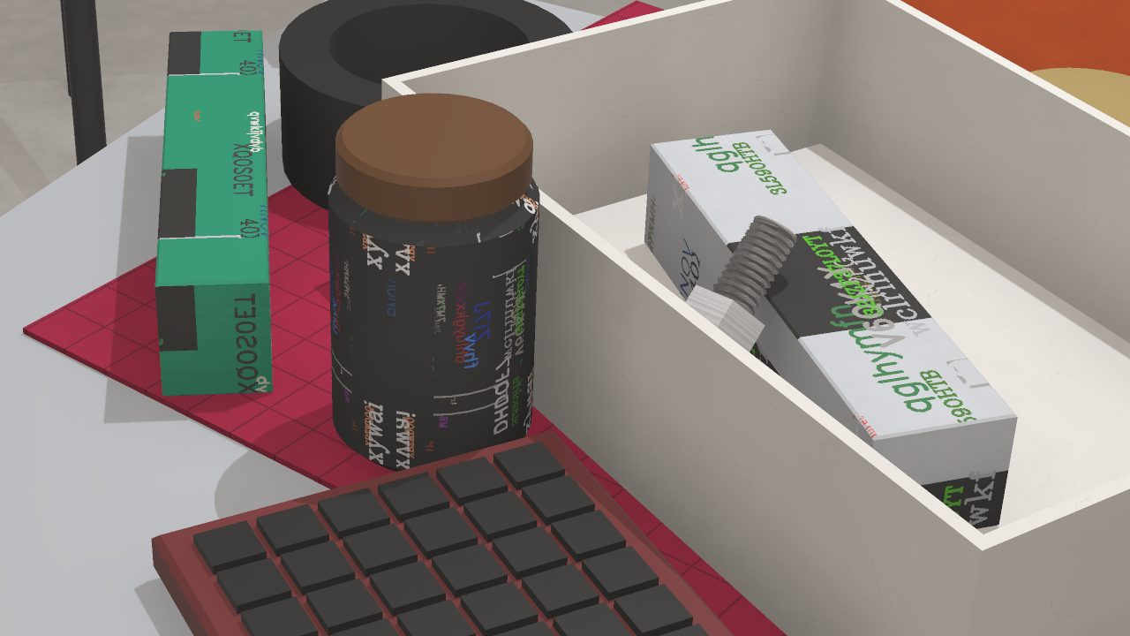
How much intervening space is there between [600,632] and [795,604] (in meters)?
0.06

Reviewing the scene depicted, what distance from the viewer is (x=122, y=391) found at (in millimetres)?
737

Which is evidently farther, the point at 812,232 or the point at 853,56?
the point at 853,56

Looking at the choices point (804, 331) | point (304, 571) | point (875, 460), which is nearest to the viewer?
point (875, 460)

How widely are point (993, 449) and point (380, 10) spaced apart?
33.1cm

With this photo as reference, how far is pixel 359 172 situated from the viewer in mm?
649

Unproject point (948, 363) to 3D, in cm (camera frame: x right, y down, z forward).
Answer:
(11.6, 1.4, 68.4)

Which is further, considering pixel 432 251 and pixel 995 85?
pixel 995 85

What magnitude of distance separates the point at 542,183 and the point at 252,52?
12.5 centimetres

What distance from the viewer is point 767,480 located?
2.063 feet

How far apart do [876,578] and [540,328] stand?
0.16 m

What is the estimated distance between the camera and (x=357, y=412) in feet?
2.27

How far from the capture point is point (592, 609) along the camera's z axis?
622 millimetres

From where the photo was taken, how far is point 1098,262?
77.8 centimetres

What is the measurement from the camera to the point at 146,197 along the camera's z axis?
848 mm

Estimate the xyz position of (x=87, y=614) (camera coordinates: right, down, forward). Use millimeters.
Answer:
(-135, 84, 642)

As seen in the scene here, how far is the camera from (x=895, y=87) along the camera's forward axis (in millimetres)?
845

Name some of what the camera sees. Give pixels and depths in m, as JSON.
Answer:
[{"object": "jar", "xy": [432, 278], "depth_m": 0.655}, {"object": "bolt", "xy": [745, 281], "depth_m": 0.708}]
